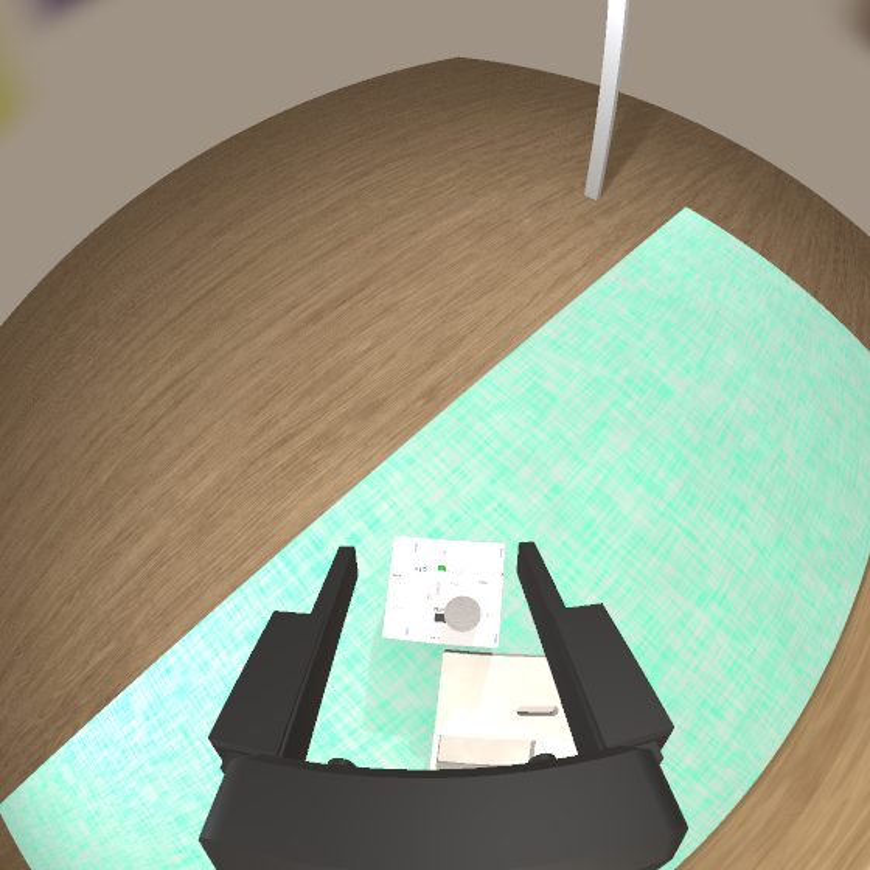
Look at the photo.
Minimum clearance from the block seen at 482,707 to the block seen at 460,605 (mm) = 10
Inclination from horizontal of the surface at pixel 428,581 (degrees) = 0
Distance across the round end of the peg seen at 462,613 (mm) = 28
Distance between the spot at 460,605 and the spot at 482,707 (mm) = 112
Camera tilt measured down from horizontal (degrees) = 63
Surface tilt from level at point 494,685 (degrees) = 0
